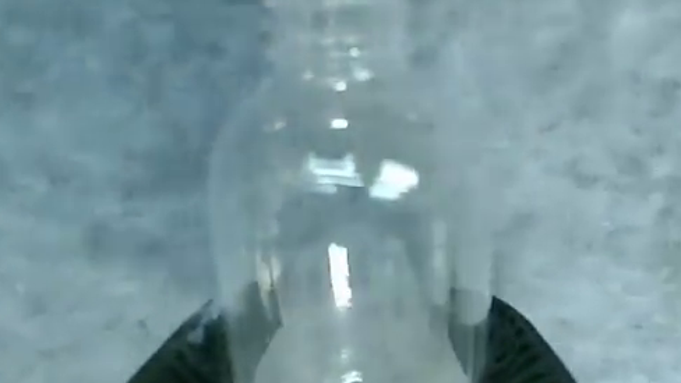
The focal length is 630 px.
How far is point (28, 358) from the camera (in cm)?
12.8
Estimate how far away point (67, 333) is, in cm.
12.5
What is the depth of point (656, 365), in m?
0.127
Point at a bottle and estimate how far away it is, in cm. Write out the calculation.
Pixel: (352, 252)
Opposite edges: (213, 242), (483, 226)
Span in pixels = sqrt((483 - 213)^2 + (242 - 226)^2) = 270 px
Real span: about 4.9 cm
Distance from the camera = focal length * real span / span in pixels = 630 * 4.9 / 270 = 11.4 cm
